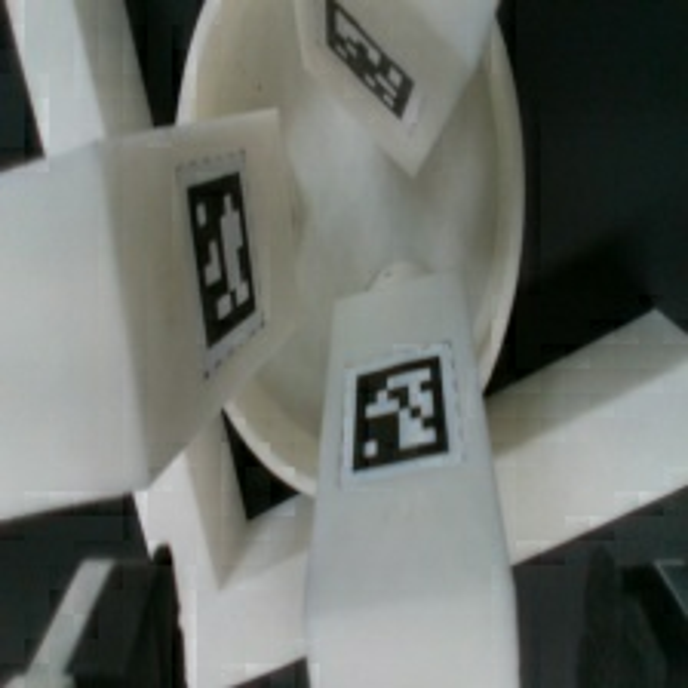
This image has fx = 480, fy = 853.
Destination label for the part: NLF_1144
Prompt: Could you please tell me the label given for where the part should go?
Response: The destination label is NLF_1144.

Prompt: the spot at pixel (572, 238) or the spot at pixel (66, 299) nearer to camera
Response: The spot at pixel (66, 299).

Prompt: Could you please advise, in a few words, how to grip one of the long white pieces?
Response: Grip it gently by opposite sides.

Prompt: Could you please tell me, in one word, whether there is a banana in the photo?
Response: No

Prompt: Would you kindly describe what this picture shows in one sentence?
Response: Several white bar-like pieces, some with black-and-white square markers, lie around and over a round white part on a dark surface.

